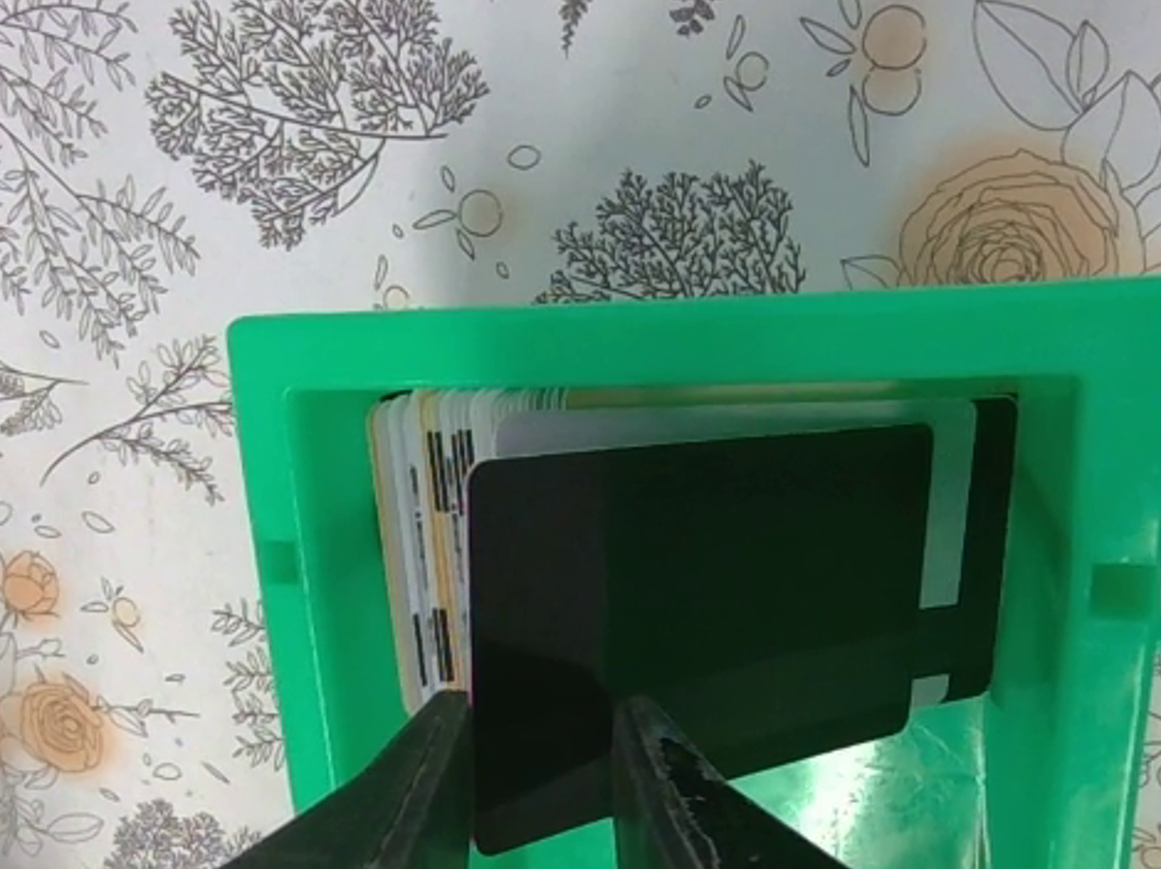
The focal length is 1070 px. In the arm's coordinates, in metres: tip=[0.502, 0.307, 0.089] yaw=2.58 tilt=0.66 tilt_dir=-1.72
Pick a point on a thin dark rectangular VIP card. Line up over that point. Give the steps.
Thin dark rectangular VIP card: pixel (695, 569)
Spot straight below the gripper: (543, 711)
Gap right in the image ≈ 0.019 m
Gap up in the image ≈ 0.020 m
Image right, in the arm's axes = (cos(yaw), sin(yaw)) = (cos(2.58), sin(2.58)) = (-0.846, 0.533)
Image up, in the arm's axes = (-sin(yaw), cos(yaw)) = (-0.533, -0.846)
Move = gap right * image right + gap up * image up = 0.019 * (-0.846, 0.533) + 0.020 * (-0.533, -0.846) = (-0.027, -0.007) m
Goal = tip + move = (0.502, 0.307) + (-0.027, -0.007) = (0.475, 0.300) m
Distance to move = sqrt((-0.027)^2 + (-0.007)^2) = 0.028 m
Already lined up (within 0.02 m)? 0.028 >= 0.02, so no
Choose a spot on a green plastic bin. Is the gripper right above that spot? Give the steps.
Green plastic bin: pixel (1043, 754)
Spot straight below the gripper: (543, 711)
Gap right in the image ≈ 0.065 m
Gap up in the image ≈ -0.002 m
Image right, in the arm's axes = (cos(yaw), sin(yaw)) = (cos(2.58), sin(2.58)) = (-0.846, 0.533)
Image up, in the arm's axes = (-sin(yaw), cos(yaw)) = (-0.533, -0.846)
Move = gap right * image right + gap up * image up = 0.065 * (-0.846, 0.533) + (-0.002) * (-0.533, -0.846) = (-0.054, 0.036) m
Goal = tip + move = (0.502, 0.307) + (-0.054, 0.036) = (0.448, 0.343) m
Distance to move = sqrt((-0.054)^2 + 0.036^2) = 0.065 m
Lined up (within 0.02 m)? 0.065 >= 0.02, so no
